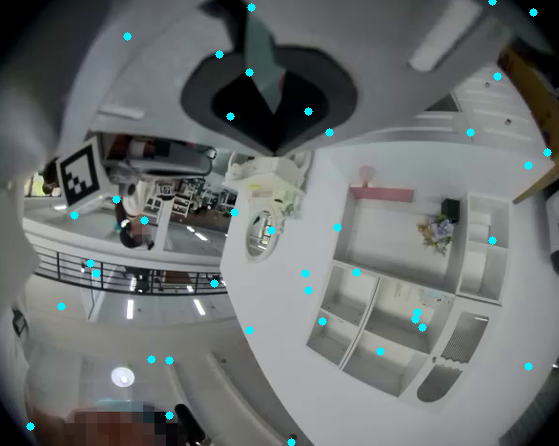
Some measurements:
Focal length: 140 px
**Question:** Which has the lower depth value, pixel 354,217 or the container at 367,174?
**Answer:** The container at 367,174.

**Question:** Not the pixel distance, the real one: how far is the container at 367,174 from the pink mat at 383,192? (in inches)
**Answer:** 9.6 in.

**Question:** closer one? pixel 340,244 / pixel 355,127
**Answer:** Pixel 355,127.

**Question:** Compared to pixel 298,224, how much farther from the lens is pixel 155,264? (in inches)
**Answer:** 54.4 in.

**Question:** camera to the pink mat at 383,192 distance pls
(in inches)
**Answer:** 33.9 in.

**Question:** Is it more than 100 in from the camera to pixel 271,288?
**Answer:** Nope.

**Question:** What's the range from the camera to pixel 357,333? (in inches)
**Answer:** 27.5 in.

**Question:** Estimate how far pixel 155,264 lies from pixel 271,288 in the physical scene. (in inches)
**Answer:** 126.1 in.

